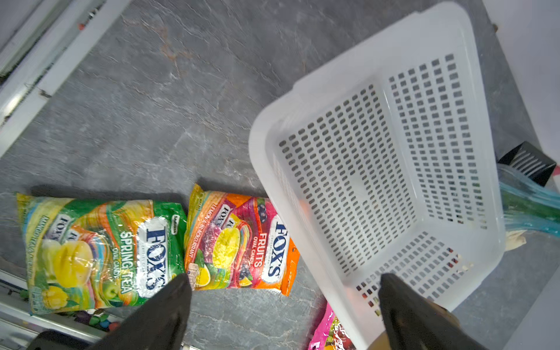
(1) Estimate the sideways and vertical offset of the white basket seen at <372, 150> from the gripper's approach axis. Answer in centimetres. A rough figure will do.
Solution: right 15 cm, then down 3 cm
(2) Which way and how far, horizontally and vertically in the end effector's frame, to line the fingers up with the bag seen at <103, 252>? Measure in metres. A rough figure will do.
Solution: left 0.20 m, then down 0.09 m
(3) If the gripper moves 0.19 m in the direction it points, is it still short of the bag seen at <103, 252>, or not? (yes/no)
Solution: no
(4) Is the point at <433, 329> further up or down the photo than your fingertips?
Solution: down
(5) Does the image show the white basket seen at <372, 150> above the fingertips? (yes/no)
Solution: yes
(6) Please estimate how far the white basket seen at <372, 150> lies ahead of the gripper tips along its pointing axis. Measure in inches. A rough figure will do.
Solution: 10 in
